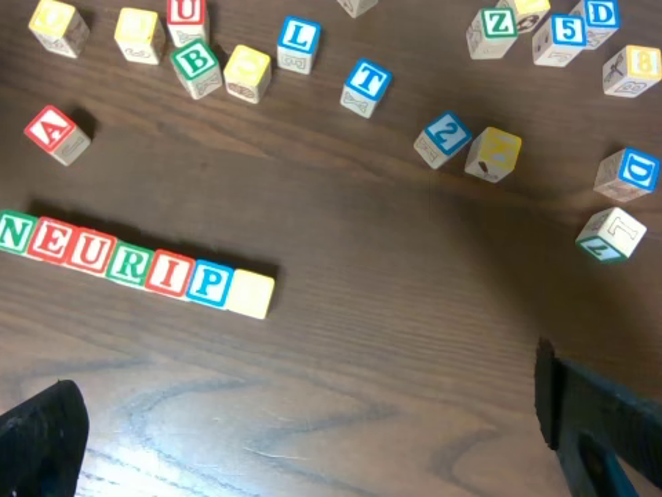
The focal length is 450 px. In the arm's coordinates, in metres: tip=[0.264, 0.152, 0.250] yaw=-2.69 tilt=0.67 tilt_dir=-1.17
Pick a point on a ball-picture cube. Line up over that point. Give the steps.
Ball-picture cube: at (559, 39)
Where the gripper would land: (287, 372)
Offset right in the image ≈ 0.225 m
Offset up in the image ≈ 0.276 m
Image right, in the arm's axes = (cos(yaw), sin(yaw)) = (cos(-2.69), sin(-2.69)) = (-0.900, -0.436)
Image up, in the arm's axes = (-sin(yaw), cos(yaw)) = (0.436, -0.900)
Move = offset right × image right + offset up × image up = 0.225 × (-0.900, -0.436) + 0.276 × (0.436, -0.900) = (-0.082, -0.347) m
Goal = tip + move = (0.264, 0.152) + (-0.082, -0.347) = (0.182, -0.195) m
Length of the move = √((-0.082)² + (-0.347)²) = 0.357 m
Lined up before moving (within 0.02 m)? 0.357 ≥ 0.02, so no
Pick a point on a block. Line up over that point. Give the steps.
Block: at (614, 232)
Where the gripper would land: (287, 372)
Offset right in the image ≈ 0.251 m
Offset up in the image ≈ 0.107 m
Image right, in the arm's axes = (cos(yaw), sin(yaw)) = (cos(-2.69), sin(-2.69)) = (-0.900, -0.436)
Image up, in the arm's axes = (-sin(yaw), cos(yaw)) = (0.436, -0.900)
Move = offset right × image right + offset up × image up = 0.251 × (-0.900, -0.436) + 0.107 × (0.436, -0.900) = (-0.179, -0.206) m
Goal = tip + move = (0.264, 0.152) + (-0.179, -0.206) = (0.085, -0.054) m
Length of the move = √((-0.179)² + (-0.206)²) = 0.273 m
Lined up before moving (within 0.02 m)? 0.273 ≥ 0.02, so no
